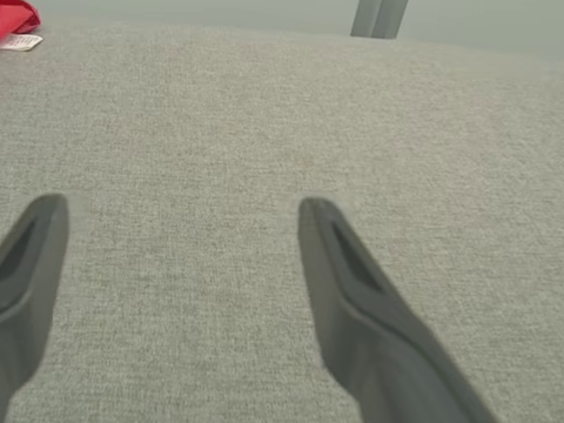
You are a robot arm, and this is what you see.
The depth gap between point (472, 206) and the farther point (81, 48) is 7.5 centimetres.
The depth gap between point (274, 404) and the farther point (190, 262) is 3.6 centimetres.
The depth gap between point (522, 385) and the farther point (161, 41) is 18.1 centimetres.
Measured from the camera, point (505, 374) is 23.2 centimetres away.
The 3D distance between point (505, 374) and point (81, 48) comes to 31.5 centimetres.
Between point (472, 206) and point (161, 41), the distance is 24.2 centimetres.
